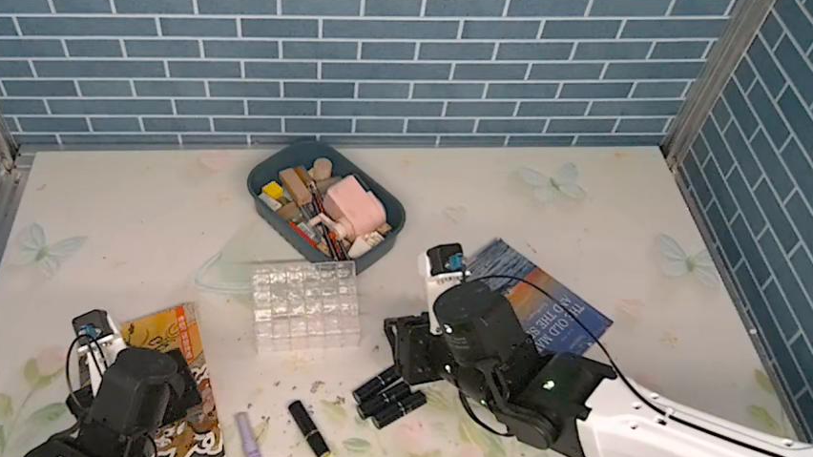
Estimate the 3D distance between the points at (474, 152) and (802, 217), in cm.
49.8
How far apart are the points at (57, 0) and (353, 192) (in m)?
0.526
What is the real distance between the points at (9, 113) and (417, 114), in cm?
70.4
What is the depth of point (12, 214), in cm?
114.8
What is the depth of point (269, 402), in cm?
93.5
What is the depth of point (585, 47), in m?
1.108
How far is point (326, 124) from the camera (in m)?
1.229
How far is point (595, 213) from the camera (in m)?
1.170
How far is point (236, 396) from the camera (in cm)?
93.9
